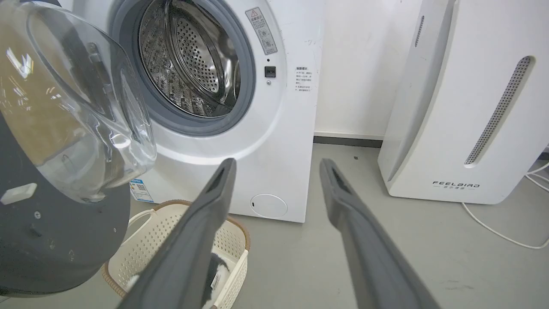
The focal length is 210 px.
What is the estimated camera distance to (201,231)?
7.2 cm

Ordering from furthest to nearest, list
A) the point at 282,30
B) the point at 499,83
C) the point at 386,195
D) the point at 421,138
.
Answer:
the point at 386,195, the point at 421,138, the point at 499,83, the point at 282,30

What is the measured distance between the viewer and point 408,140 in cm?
64.9

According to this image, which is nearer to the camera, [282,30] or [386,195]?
[282,30]

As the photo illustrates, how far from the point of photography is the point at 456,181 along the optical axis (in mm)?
658

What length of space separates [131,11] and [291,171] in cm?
49.5

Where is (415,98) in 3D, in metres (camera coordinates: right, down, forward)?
(0.407, -0.154, 0.589)

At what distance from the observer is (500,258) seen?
0.558m

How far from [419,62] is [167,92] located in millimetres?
697

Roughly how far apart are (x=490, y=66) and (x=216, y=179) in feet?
2.167

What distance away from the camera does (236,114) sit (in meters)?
0.495

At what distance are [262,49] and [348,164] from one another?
0.694 m

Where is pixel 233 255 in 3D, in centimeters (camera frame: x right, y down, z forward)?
(-10.8, 28.1, 56.6)

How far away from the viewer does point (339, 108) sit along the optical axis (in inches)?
37.31

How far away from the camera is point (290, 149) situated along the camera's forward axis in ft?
1.650

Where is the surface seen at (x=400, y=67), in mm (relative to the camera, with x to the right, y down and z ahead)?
(499, -332, 811)

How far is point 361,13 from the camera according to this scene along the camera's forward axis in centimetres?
73.9

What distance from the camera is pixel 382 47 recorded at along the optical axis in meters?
0.784

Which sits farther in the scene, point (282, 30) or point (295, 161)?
point (295, 161)

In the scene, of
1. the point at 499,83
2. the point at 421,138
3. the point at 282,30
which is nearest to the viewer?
the point at 282,30

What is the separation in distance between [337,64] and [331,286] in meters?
0.778

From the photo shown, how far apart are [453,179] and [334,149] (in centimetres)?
48.0

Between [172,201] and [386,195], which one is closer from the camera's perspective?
[172,201]
